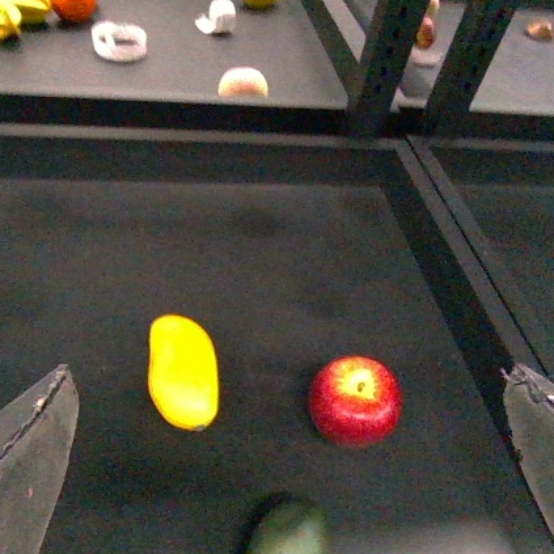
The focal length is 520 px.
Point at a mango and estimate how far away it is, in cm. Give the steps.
Pixel: (184, 371)
Opposite edges: (147, 372), (218, 372)
Size in pixels = 218 - 147 = 71 px
Actual size ≈ 6.4 cm
Depth = focal length × actual size / size in pixels = 520 × 6.4 / 71 = 46.9 cm
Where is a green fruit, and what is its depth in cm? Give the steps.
Pixel: (287, 537)
Opposite edges: (248, 533), (326, 533)
Size in pixels = 326 - 248 = 78 px
Actual size ≈ 6.0 cm
Depth = focal length × actual size / size in pixels = 520 × 6.0 / 78 = 40.0 cm
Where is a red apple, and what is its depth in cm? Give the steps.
Pixel: (355, 400)
Opposite edges: (308, 401), (401, 401)
Size in pixels = 401 - 308 = 93 px
Actual size ≈ 8.0 cm
Depth = focal length × actual size / size in pixels = 520 × 8.0 / 93 = 44.7 cm
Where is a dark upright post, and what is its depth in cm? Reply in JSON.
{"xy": [389, 34], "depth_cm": 63.6}
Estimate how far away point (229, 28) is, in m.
1.05
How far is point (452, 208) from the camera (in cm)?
65.2
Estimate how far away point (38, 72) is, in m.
0.86
